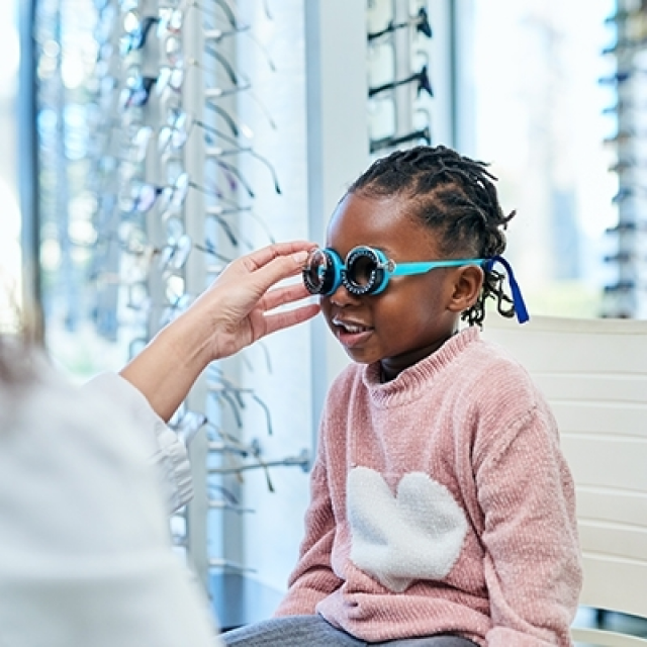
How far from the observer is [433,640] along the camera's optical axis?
3.62 feet

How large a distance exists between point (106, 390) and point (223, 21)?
7.01 feet

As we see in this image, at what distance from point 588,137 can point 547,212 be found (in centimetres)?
25

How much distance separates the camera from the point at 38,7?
392cm

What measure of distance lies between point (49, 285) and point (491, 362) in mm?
3212

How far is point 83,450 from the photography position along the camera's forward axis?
499 millimetres

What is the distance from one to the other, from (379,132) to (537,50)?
610 millimetres

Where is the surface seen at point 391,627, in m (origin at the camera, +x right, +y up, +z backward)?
(0.08, -0.38, -1.15)

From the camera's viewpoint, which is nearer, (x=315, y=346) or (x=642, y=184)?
(x=315, y=346)

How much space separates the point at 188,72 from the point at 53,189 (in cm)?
220

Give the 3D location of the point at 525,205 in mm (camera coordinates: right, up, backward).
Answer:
(609, 356, -2805)

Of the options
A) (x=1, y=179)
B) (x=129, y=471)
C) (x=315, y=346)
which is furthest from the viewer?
(x=1, y=179)

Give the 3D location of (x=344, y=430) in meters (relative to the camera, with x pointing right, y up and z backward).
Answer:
(0.03, -0.15, -1.34)

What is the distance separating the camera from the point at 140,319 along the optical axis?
100 inches

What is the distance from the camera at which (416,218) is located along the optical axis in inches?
48.0

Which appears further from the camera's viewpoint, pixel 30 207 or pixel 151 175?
pixel 30 207

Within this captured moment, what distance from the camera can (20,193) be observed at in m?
4.06

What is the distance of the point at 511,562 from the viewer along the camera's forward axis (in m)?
1.07

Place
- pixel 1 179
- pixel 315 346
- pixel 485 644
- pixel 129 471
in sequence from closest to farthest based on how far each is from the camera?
pixel 129 471 → pixel 485 644 → pixel 315 346 → pixel 1 179

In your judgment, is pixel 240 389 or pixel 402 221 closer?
pixel 402 221

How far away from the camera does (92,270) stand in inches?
141

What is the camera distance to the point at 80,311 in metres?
4.05

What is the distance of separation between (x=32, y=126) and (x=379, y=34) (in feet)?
7.60
